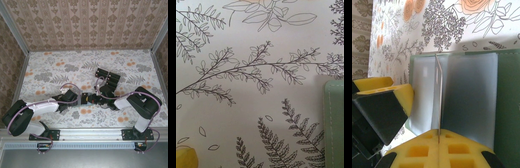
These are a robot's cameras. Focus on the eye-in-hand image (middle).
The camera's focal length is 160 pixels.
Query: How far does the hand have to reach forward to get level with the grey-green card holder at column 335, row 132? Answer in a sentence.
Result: The remaining forward travel before the fingers are even with the grey-green card holder at column 335, row 132 is 0.8 cm.
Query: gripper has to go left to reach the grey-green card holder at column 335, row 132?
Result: no
